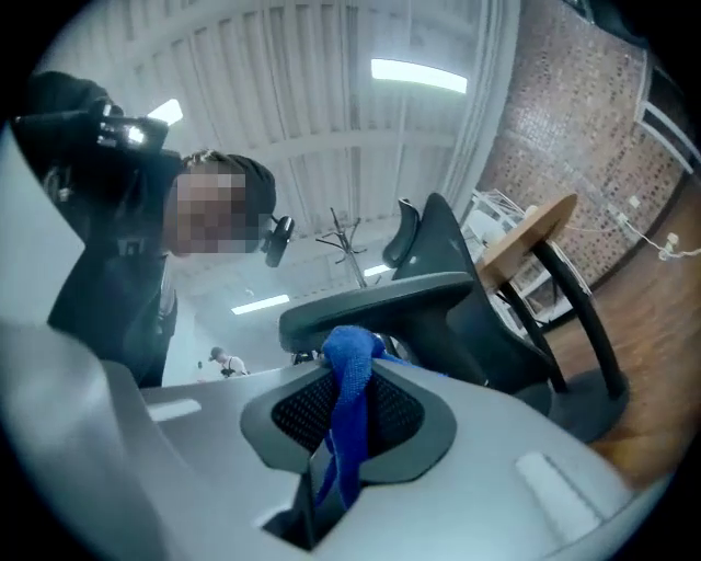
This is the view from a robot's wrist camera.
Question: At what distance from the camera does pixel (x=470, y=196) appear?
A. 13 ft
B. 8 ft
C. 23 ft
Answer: B. 8 ft

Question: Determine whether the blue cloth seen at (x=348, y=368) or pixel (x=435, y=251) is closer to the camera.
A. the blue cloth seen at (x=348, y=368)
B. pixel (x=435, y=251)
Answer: A. the blue cloth seen at (x=348, y=368)

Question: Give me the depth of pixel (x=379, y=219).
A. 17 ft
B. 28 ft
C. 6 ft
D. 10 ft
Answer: D. 10 ft

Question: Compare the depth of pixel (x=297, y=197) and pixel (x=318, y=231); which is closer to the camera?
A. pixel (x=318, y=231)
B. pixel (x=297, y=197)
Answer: B. pixel (x=297, y=197)

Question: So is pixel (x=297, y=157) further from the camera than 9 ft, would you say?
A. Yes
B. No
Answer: B. No

